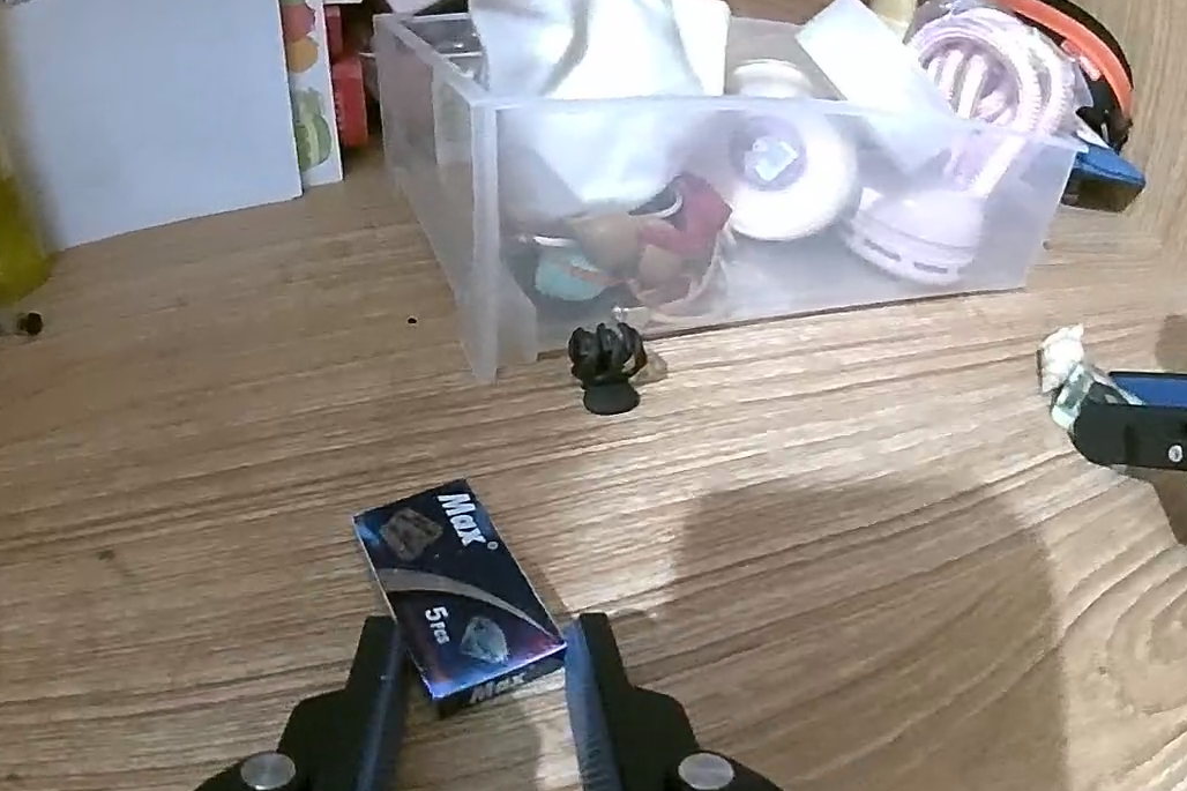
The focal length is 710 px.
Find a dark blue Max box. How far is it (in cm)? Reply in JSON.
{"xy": [479, 632], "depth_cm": 12.7}
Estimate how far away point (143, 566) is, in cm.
14.7
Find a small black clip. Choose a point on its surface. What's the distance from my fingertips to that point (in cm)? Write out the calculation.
Where the fingertips would meet: pixel (488, 645), depth ≈ 13.1 cm
Small black clip: pixel (602, 356), depth ≈ 17.7 cm
Ahead = object depth - fingertip depth = 17.7 - 13.1 = 4.6 cm
Right of the fingertips ≈ 2.9 cm
Down from the fingertips ≈ -6.1 cm
Straight-line distance = √(ahead² + right² + down²) = √(4.6² + 2.9² + (-6.1)²) = 8.2 cm
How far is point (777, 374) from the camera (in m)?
0.193
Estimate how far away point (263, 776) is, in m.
0.075
